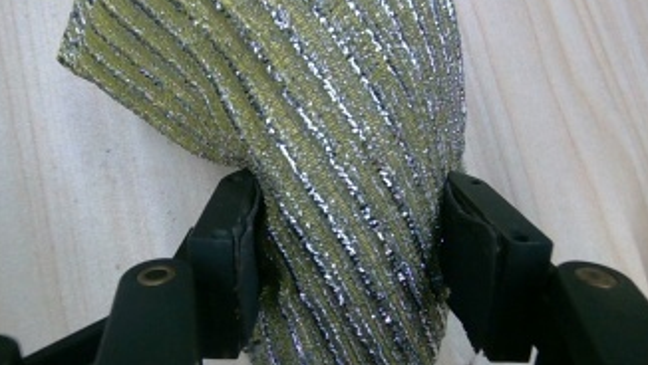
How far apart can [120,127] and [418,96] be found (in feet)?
0.318

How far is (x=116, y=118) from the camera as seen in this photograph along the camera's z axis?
134mm

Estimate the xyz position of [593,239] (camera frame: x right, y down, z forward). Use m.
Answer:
(0.091, 0.019, 0.149)

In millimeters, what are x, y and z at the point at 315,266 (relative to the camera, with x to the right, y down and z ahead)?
(-2, 16, 81)

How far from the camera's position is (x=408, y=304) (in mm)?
85

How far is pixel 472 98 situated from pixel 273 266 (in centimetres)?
10.0

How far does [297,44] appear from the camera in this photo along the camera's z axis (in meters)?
0.075

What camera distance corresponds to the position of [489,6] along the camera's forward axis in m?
0.155

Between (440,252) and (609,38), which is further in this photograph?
(609,38)

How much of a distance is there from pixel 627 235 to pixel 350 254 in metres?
0.122

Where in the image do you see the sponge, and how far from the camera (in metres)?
(319, 137), 0.077 metres

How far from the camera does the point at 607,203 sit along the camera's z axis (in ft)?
0.496

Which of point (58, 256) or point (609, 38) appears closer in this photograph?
point (58, 256)

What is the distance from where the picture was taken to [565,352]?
0.065 meters

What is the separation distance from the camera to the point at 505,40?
0.154 m

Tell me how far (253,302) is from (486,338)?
0.043 m

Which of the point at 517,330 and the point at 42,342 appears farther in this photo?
the point at 42,342

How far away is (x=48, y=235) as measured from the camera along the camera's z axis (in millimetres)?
127
